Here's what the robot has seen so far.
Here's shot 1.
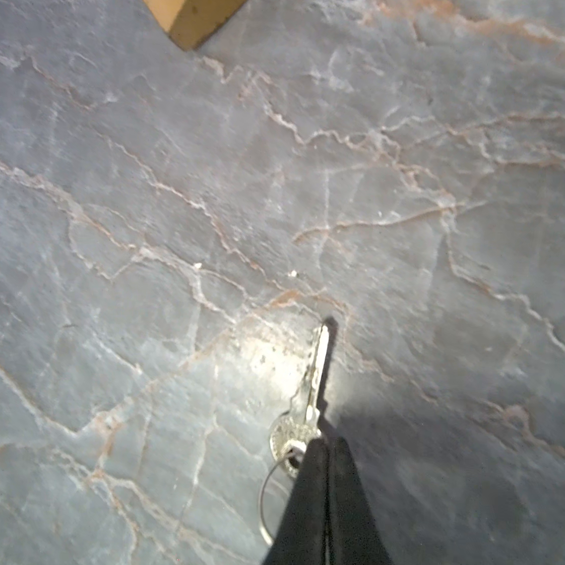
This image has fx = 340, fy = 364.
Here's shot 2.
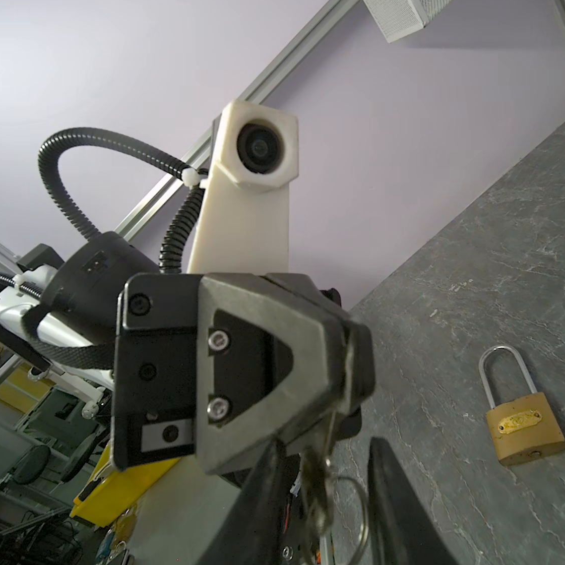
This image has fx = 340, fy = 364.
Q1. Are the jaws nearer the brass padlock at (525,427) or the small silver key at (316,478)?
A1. I'd say the small silver key.

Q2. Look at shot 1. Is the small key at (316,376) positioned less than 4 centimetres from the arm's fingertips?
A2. Yes.

